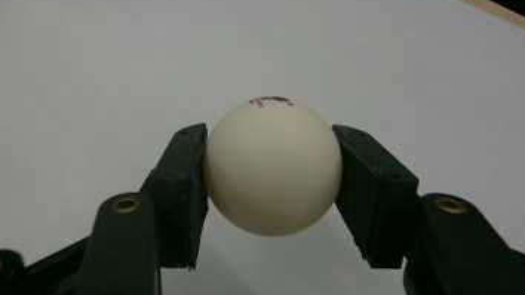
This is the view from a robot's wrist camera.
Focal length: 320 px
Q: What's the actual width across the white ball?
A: Around 0.036 m, I'd say.
